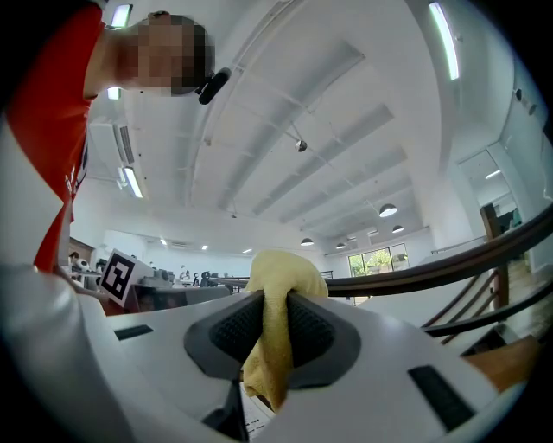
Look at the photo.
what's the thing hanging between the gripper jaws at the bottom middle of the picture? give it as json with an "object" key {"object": "yellow cloth"}
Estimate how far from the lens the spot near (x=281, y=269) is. 0.11 meters, roughly.
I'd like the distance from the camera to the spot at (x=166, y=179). Close to 2.86 meters.
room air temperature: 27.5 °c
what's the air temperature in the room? 27.5 °c
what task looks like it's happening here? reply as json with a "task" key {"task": "picking up or handling a cloth with a gripper"}
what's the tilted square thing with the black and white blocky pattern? a fiducial marker tag
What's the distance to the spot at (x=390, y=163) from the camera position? I'd say 2.82 meters.
